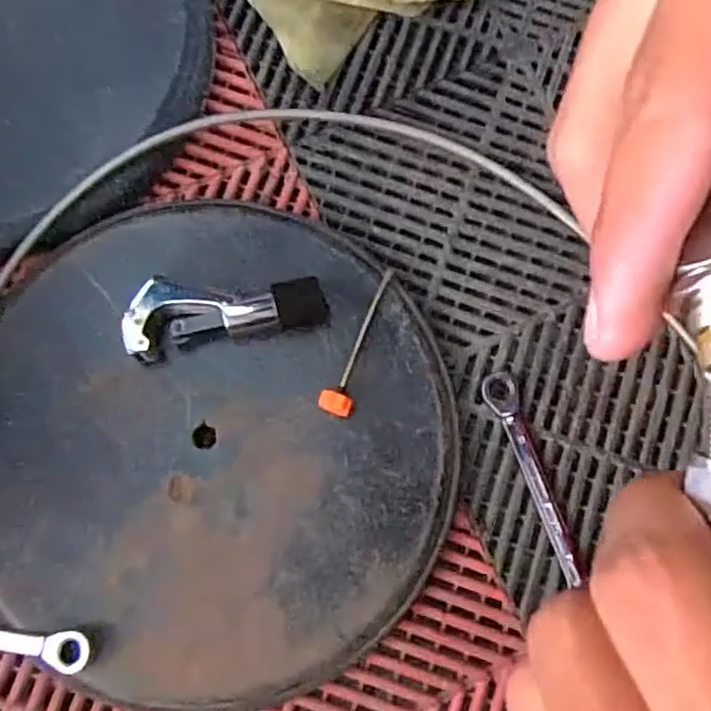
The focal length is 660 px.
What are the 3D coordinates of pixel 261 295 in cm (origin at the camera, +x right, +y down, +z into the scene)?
(-6.1, -3.9, 43.1)

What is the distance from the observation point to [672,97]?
0.333 feet

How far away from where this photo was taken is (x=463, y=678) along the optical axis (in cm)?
43.0

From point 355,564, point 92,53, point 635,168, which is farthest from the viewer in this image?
point 92,53

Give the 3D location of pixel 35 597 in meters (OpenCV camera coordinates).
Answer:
(-0.197, 0.149, 0.406)

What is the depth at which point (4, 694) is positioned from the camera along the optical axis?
1.367 ft

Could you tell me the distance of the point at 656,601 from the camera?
0.294 ft

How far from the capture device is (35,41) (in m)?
0.48

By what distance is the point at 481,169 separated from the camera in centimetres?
50.1

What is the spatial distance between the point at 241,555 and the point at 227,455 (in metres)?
0.06

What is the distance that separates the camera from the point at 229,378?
43.9 cm

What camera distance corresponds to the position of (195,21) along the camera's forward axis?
49.7 centimetres

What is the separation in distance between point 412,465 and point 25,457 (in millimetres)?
251

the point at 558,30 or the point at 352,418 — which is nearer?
the point at 352,418

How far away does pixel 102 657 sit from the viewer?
0.40 meters

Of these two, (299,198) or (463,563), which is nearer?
(463,563)

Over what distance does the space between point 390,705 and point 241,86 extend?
17.91 inches

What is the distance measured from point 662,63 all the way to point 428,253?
39.1 centimetres

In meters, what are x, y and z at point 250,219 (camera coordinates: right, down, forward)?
(-0.073, -0.095, 0.460)

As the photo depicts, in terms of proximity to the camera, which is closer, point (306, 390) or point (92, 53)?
point (306, 390)

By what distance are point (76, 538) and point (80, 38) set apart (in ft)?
1.18

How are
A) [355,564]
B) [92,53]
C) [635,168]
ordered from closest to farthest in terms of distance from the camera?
[635,168]
[355,564]
[92,53]

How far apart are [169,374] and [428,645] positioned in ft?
0.81
